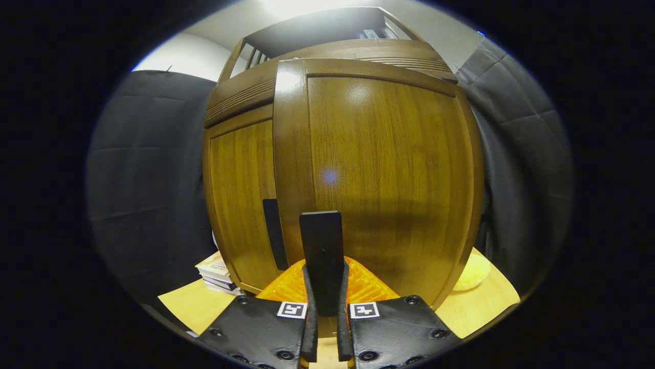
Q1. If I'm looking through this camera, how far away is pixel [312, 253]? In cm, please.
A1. ~11.5 centimetres

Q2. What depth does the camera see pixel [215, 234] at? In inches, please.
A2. ~12.5 inches

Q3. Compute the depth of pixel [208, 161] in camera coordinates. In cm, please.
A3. ~29.6 centimetres

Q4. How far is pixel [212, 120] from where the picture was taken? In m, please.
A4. ~0.284 metres

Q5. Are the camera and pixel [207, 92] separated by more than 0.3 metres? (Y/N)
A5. Y

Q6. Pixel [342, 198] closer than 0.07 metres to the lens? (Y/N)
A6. N

